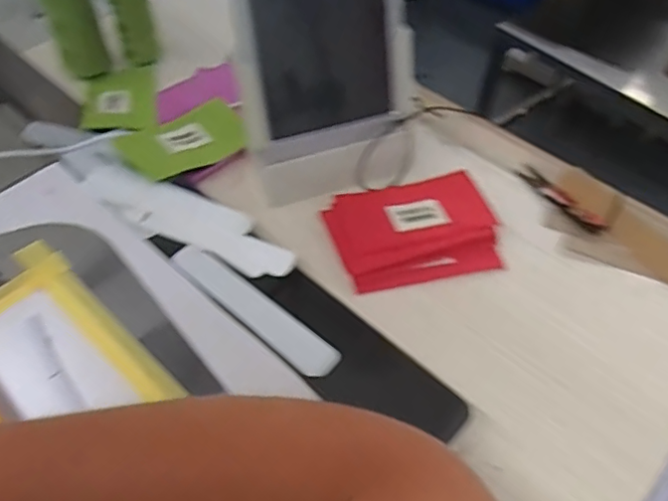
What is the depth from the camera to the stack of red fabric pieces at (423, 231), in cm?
53.5
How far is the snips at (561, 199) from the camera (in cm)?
56.2
